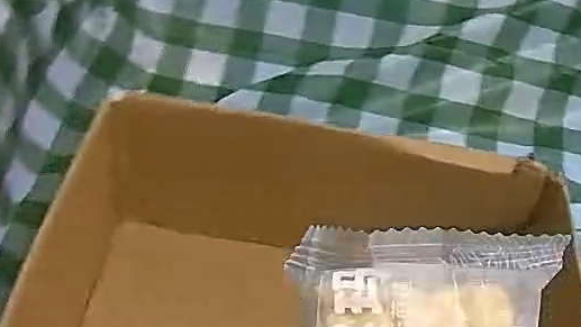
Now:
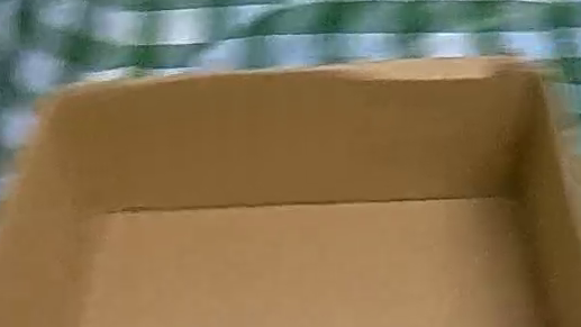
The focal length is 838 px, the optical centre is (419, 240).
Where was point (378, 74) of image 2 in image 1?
[412, 150]
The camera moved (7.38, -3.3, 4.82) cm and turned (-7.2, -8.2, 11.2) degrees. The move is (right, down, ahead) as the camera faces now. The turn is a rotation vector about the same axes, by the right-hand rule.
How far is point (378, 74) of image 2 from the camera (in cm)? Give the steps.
Same point in image 1: (412, 150)
Lens distortion: small
Without the rotation = (412, 150) rotated by (7.2, 8.2, -11.2) degrees = (505, 32)
Shift in x = 505 - 378 = 127 px
Pixels from centre = 505 - 419 = 86 px
Depth = (focal length · move right - pixels from centre · move ahead) / shift = (838 · 7.38 - 86 · 4.82) / 127 = (6184.44 - 414.52) / 127 = 5769.92 / 127 = 45.4 cm
